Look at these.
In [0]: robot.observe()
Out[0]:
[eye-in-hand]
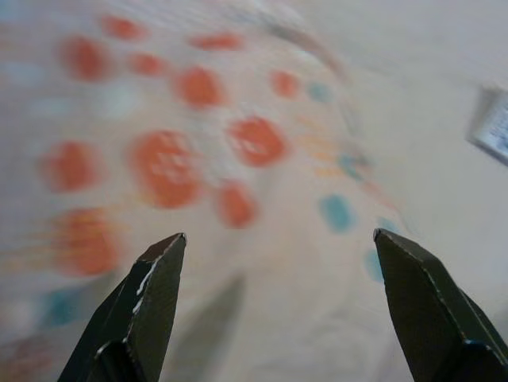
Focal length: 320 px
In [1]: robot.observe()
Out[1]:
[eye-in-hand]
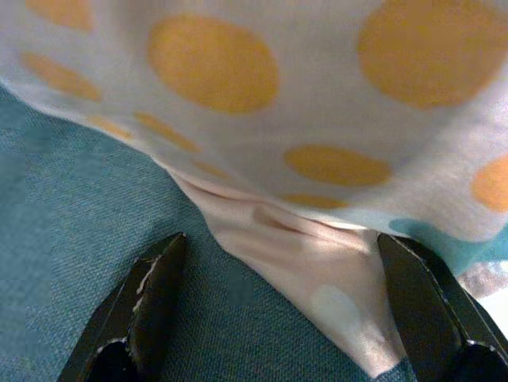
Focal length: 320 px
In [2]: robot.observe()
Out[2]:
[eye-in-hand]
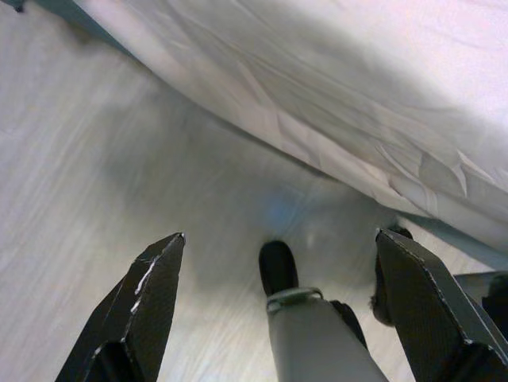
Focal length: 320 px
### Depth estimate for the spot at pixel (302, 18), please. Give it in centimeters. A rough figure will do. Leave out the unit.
20

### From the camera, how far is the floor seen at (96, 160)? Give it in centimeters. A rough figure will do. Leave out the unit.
64

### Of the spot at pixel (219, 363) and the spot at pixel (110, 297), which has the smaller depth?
spot at pixel (110, 297)

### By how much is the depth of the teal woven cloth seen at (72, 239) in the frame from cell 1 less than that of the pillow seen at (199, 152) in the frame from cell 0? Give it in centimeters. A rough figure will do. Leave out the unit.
8

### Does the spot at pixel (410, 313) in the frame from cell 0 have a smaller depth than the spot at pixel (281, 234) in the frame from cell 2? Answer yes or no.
yes

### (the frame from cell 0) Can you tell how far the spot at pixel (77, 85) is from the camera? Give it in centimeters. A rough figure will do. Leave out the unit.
19

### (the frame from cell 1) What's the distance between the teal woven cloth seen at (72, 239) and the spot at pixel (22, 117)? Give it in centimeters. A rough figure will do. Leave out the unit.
6

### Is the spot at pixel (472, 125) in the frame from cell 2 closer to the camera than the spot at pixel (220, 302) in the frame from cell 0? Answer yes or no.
no

